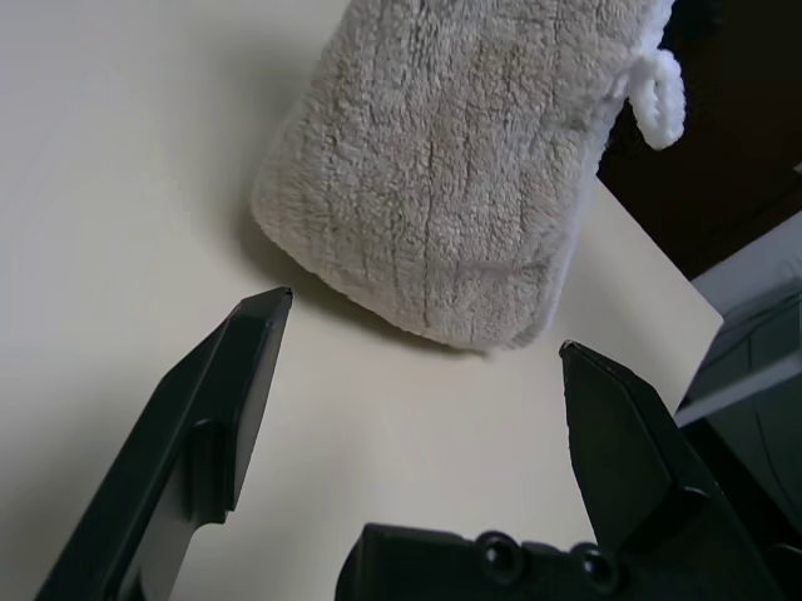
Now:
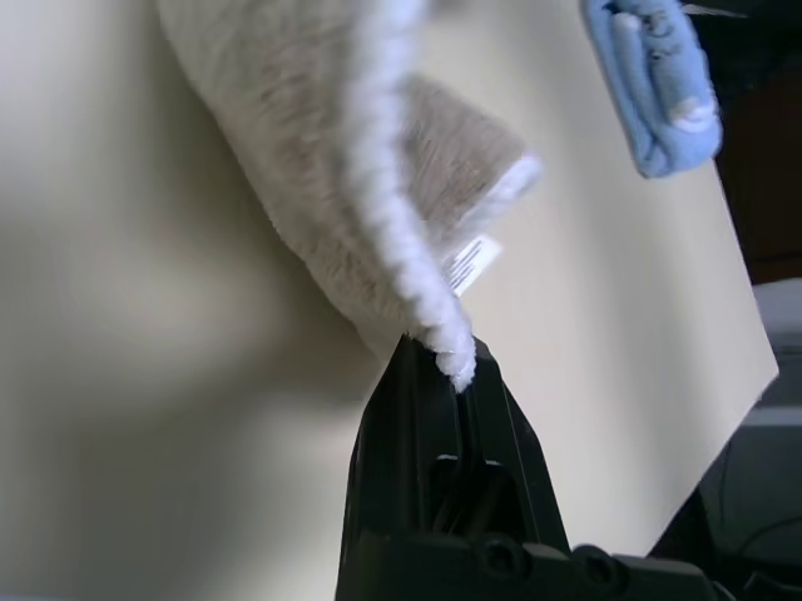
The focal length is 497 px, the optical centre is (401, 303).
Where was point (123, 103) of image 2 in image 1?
[185, 220]
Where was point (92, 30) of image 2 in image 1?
[160, 188]
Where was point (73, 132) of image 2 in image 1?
[161, 240]
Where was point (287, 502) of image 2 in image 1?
[341, 440]
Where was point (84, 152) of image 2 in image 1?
[170, 249]
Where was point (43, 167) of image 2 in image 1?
[150, 260]
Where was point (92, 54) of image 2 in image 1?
[162, 200]
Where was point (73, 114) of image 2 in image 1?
[159, 231]
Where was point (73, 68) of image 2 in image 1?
[154, 208]
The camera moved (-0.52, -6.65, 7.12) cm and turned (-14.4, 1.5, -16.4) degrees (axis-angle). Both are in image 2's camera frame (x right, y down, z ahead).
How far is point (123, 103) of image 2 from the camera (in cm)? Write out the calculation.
Match in image 1: (185, 220)
Lens distortion: small
Without the rotation = (185, 220) rotated by (14.4, -1.5, 16.4) degrees = (203, 14)
Parallax in y = 14 - 103 = -89 px
Pixels from centre = 14 - 303 = -289 px
Depth = (focal length · move down - pixels from centre · move ahead) / parallax = (497 · (-6.65) - (-289) · 7.12) / (-89) = (-3305.05 - (-2057.68)) / (-89) = -1247.37 / (-89) = 14.0 cm
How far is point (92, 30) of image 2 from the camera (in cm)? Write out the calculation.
Match in image 1: (160, 188)
Lens distortion: small
Without the rotation = (160, 188) rotated by (14.4, -1.5, 16.4) degrees = (182, -33)
Parallax in x = 182 - 92 = 90 px
Pixels from centre = 182 - 401 = -219 px
Depth = (focal length · move right - pixels from centre · move ahead) / parallax = (497 · (-0.52) - (-219) · 7.12) / 90 = (-258.44 - (-1559.28)) / 90 = 1300.84 / 90 = 14.5 cm
